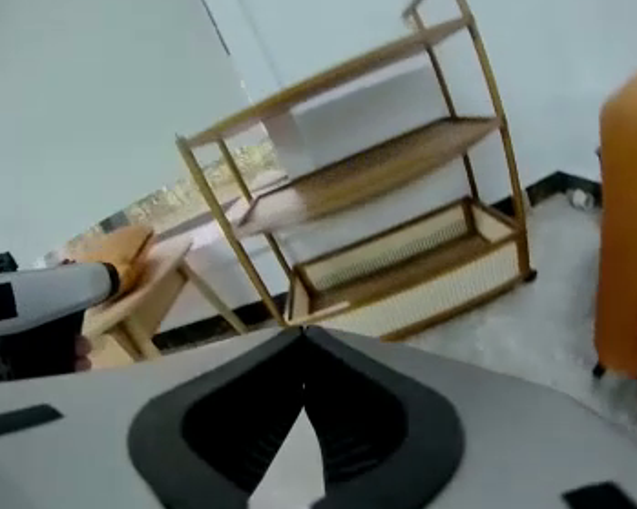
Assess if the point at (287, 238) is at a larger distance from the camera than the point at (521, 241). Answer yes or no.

yes

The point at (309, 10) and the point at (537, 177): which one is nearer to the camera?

the point at (309, 10)

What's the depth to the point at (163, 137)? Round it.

89 cm

